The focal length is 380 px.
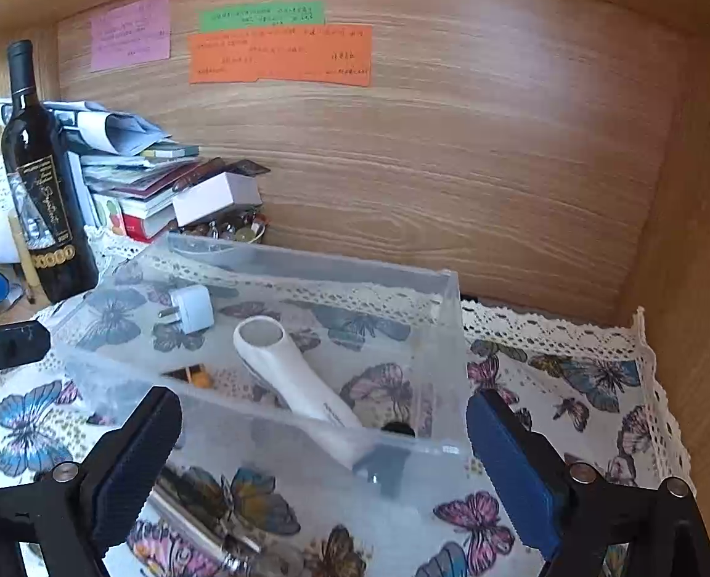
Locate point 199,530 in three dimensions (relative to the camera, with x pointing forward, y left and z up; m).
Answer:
(0.164, 0.082, -0.132)

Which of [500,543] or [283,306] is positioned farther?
[283,306]

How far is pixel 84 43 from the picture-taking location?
34.6 cm

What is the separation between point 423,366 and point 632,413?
20.0 cm

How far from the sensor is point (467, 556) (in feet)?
0.568

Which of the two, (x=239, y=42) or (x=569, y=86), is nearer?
(x=569, y=86)

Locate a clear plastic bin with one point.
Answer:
[447,329]

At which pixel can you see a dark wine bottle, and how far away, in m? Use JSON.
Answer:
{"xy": [43, 187], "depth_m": 0.268}

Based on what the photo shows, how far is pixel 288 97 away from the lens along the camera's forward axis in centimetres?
35.9

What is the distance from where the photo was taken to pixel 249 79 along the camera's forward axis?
0.354 m

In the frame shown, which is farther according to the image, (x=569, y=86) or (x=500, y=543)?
(x=569, y=86)

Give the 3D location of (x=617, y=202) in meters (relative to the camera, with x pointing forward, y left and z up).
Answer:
(0.322, -0.275, 0.089)

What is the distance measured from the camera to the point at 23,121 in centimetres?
23.4

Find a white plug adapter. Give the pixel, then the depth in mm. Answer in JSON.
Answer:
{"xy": [191, 307], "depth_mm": 299}

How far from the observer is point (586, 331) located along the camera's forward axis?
12.69 inches

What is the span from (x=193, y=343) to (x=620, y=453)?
36.9 centimetres

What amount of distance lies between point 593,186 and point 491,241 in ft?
0.424

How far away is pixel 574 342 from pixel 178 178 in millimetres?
433

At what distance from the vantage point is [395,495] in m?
0.199

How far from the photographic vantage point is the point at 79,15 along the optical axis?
31.7cm
